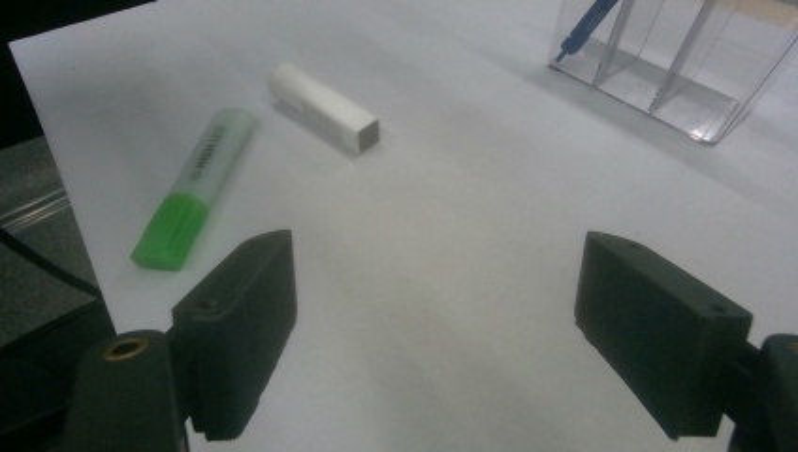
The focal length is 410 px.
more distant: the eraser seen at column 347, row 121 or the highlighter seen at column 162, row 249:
the eraser
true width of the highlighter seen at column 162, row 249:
1 in
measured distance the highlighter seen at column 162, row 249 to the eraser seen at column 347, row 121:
5 in
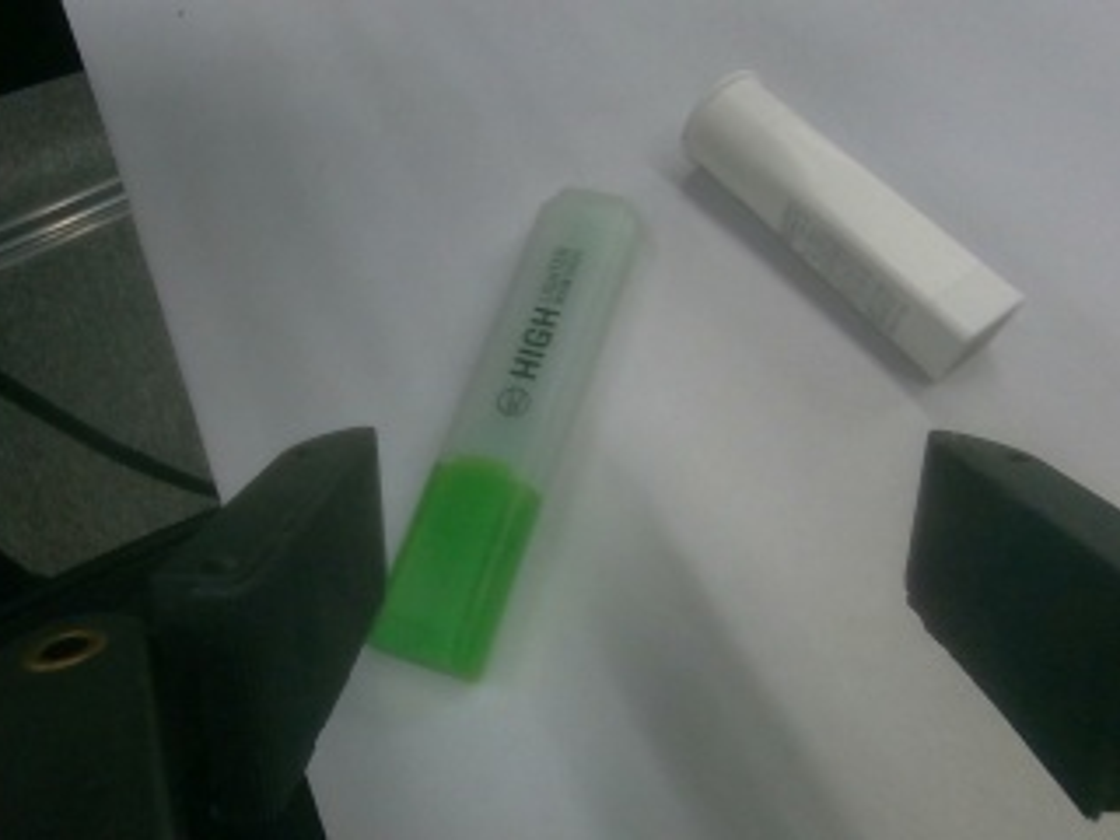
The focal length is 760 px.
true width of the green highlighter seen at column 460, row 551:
1 in
